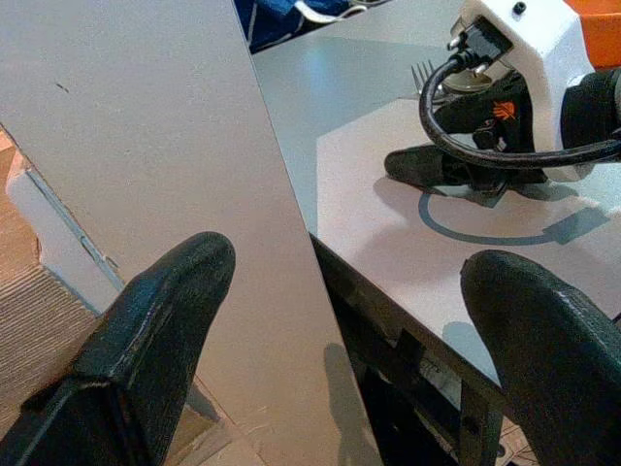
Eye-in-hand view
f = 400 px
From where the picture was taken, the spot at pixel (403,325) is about 20.6 cm away.
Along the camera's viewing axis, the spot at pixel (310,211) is 26.8 cm out.
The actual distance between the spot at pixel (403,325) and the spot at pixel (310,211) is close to 10.2 cm.
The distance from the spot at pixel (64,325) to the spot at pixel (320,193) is 17.5 cm.
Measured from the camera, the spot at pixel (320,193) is 28.1 cm away.
